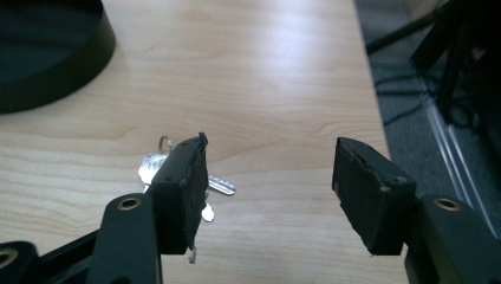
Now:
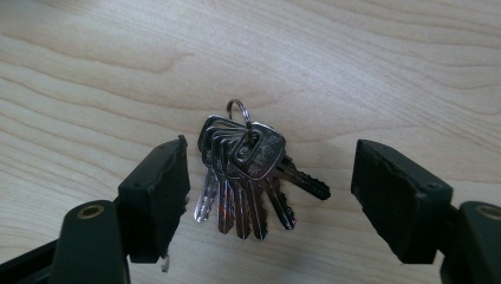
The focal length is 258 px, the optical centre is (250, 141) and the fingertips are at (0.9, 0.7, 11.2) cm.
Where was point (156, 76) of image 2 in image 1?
[114, 140]
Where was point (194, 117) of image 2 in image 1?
[138, 158]
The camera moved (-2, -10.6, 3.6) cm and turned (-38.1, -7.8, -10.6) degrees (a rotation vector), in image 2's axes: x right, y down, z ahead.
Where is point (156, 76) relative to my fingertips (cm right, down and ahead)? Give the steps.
Match in image 1: (114, 140)
Lens distortion: small
Corrected for the turn = (114, 140) rotated by (38.1, 7.8, 10.6) degrees = (145, -86)
Shift in y = -86 - 76 = -162 px
Pixels from centre = -86 - 141 = -227 px
Depth = (focal length * move down - pixels from centre * move ahead) / shift = (258 * (-10.6) - (-227) * 3.6) / (-162) = (-2734.8 - (-817.2)) / (-162) = -1917.6 / (-162) = 11.8 cm
Right of the camera = (x - centre x) * depth / focal length = (156 - 250) * 11.8 / 258 = -4.3 cm
Down from the camera = (y - centre y) * depth / focal length = (76 - 141) * 11.8 / 258 = -3.0 cm
From the fingertips = (right, down, depth) - fingertips = (-4.3, -3.0, 11.8) - (0.9, 0.7, 11.2) = (-5.2, -3.7, 0.6) cm
Would the fingertips close on that exact spot? no
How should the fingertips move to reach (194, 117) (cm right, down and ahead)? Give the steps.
Match in image 1: (138, 158)
Lens distortion: small
Corrected for the turn = (138, 158) rotated by (38.1, 7.8, 10.6) degrees = (175, -54)
Shift in y = -54 - 117 = -171 px
Pixels from centre = -54 - 141 = -195 px
Depth = (focal length * move down - pixels from centre * move ahead) / shift = (258 * (-10.6) - (-195) * 3.6) / (-171) = (-2734.8 - (-702)) / (-171) = -2032.8 / (-171) = 11.9 cm
Right of the camera = (x - centre x) * depth / focal length = (194 - 250) * 11.9 / 258 = -2.6 cm
Down from the camera = (y - centre y) * depth / focal length = (117 - 141) * 11.9 / 258 = -1.1 cm
From the fingertips = (right, down, depth) - fingertips = (-2.6, -1.1, 11.9) - (0.9, 0.7, 11.2) = (-3.5, -1.8, 0.7) cm
Would the fingertips close on that exact spot? maybe
